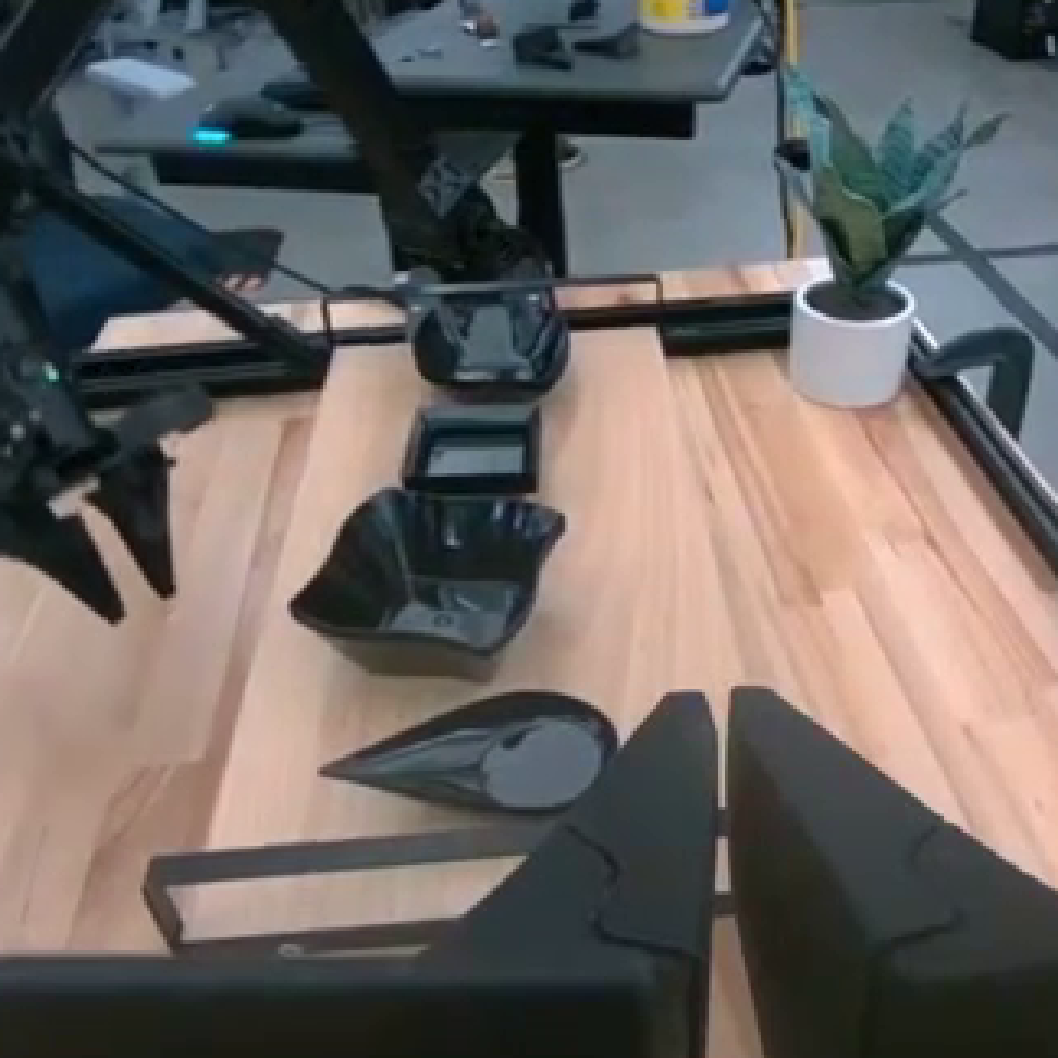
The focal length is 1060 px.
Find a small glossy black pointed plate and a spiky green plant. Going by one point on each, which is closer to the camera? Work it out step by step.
Small glossy black pointed plate: pixel (511, 755), depth: about 35.8 cm
Spiky green plant: pixel (873, 191), depth: about 74.7 cm
Compare the depths: 35.8 < 74.7
Closer: small glossy black pointed plate
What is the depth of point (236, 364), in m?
0.90
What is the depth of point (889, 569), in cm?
69.3
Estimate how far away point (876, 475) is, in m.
0.78
